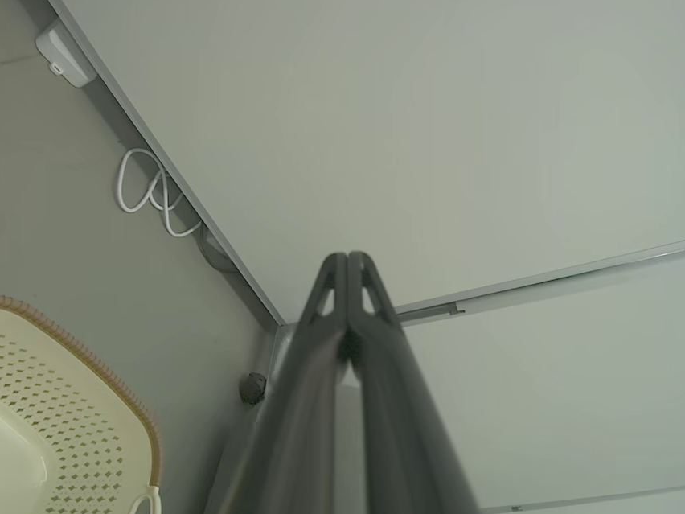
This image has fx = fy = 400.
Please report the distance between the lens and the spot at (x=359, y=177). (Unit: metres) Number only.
0.722
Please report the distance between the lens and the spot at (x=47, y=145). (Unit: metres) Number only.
0.596
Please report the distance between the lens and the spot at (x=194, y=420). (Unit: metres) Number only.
0.747
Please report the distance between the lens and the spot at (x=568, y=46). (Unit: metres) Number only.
0.551
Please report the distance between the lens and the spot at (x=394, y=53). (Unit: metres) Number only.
0.583
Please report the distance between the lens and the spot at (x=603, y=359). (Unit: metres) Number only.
0.970
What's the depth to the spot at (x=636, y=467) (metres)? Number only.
1.293
